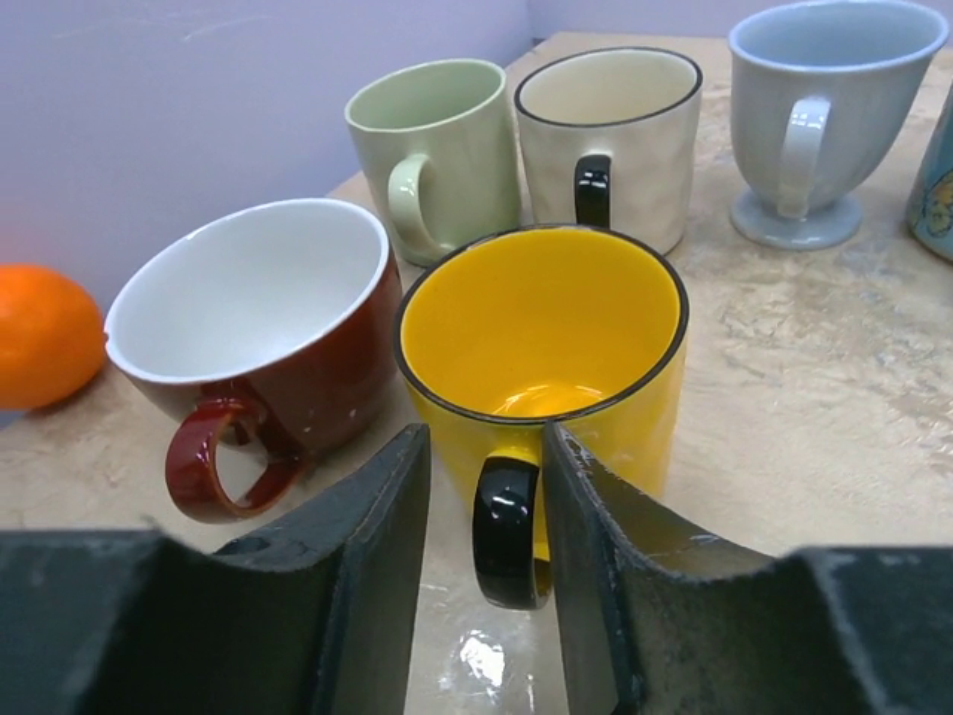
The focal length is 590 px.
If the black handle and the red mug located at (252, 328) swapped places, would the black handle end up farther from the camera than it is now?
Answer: yes
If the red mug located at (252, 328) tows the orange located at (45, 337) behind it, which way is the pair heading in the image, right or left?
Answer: right
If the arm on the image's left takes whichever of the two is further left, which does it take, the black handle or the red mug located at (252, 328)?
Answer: the red mug
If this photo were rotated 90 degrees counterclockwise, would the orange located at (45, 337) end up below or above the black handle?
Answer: below
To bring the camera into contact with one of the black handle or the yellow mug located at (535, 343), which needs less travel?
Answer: the black handle
